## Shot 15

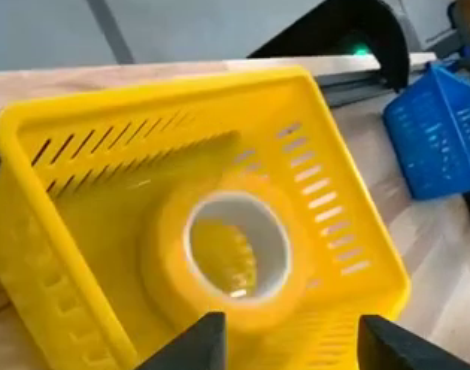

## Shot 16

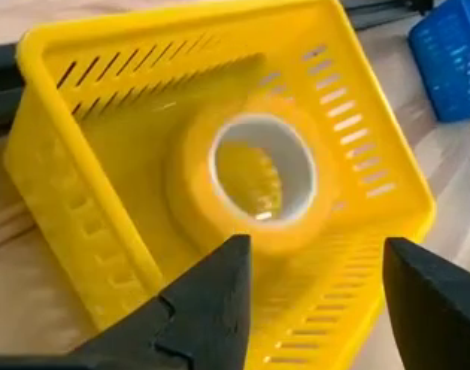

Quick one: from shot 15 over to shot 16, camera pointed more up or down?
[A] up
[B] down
[B] down
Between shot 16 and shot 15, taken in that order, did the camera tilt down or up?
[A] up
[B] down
[A] up
